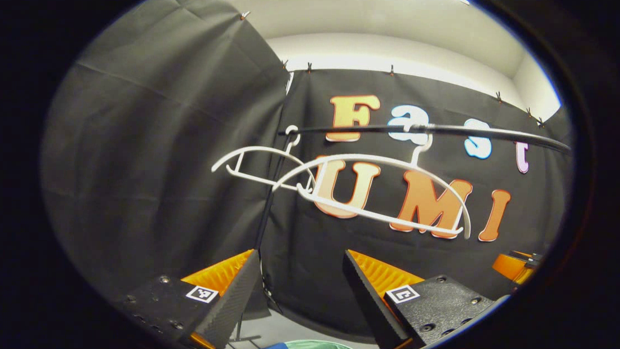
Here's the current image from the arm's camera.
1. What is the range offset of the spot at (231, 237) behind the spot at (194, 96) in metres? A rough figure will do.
0.17 meters
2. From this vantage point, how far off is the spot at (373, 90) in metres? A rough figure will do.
0.61 meters
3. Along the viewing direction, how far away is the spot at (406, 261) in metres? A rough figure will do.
0.47 meters
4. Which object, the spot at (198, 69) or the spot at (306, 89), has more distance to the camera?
The spot at (306, 89)
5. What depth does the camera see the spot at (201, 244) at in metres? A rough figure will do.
0.40 meters
